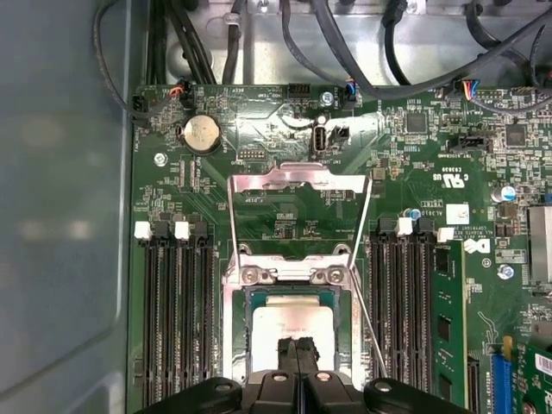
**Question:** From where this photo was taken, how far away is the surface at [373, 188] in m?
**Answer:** 0.189 meters

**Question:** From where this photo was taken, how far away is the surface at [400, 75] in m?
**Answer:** 0.201 meters

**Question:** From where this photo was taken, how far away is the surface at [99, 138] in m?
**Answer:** 0.162 meters

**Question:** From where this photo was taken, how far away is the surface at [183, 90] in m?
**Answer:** 0.179 meters

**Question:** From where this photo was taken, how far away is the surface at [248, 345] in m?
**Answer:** 0.185 meters

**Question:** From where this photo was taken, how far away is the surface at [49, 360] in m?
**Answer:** 0.125 meters

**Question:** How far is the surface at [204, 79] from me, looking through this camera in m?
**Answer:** 0.208 meters

